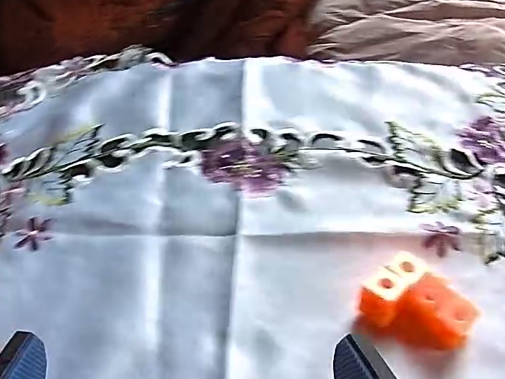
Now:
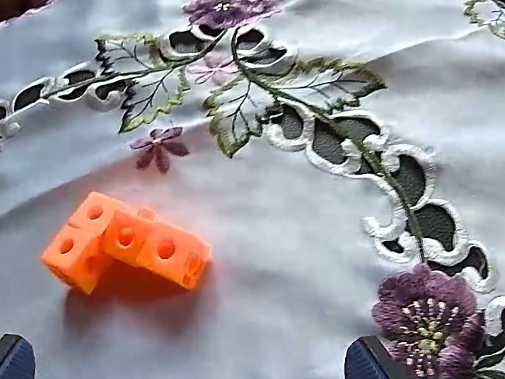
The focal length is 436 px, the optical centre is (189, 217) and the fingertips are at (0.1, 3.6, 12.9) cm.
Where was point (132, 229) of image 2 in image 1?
[436, 291]
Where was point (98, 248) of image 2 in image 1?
[405, 295]
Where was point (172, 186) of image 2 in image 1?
[444, 269]
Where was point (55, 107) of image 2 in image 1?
[353, 163]
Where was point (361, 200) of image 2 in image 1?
out of view
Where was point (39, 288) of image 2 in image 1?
[328, 308]
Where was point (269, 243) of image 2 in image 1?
[503, 335]
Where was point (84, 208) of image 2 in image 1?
[398, 260]
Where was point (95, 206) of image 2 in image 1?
[407, 262]
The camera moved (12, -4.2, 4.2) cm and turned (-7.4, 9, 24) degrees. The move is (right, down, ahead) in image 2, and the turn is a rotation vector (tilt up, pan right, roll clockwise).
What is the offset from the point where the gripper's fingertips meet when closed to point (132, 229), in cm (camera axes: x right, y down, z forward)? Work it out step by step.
In image 1: (436, 291)
Lens distortion: too large to triangulate
Estimated depth ≈ 17.7 cm
Right of the camera = (x - centre x) * depth / focal length = (132 - 189) * 17.7 / 436 = -2.3 cm
Down from the camera = (y - centre y) * depth / focal length = (229 - 217) * 17.7 / 436 = 0.5 cm
From the fingertips = (right, down, depth) - fingertips = (-2.3, 0.5, 17.7) - (0.1, 3.6, 12.9) = (-2.4, -3.1, 4.8) cm
Would closing now pinch that exact spot? no
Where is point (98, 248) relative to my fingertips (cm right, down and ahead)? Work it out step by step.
In image 1: (405, 295)
Lens distortion: too large to triangulate
Estimated depth ≈ 17.9 cm
Right of the camera = (x - centre x) * depth / focal length = (98 - 189) * 17.9 / 436 = -3.7 cm
Down from the camera = (y - centre y) * depth / focal length = (248 - 217) * 17.9 / 436 = 1.3 cm
From the fingertips = (right, down, depth) - fingertips = (-3.7, 1.3, 17.9) - (0.1, 3.6, 12.9) = (-3.8, -2.3, 5.0) cm
Would closing now pinch that exact spot? no
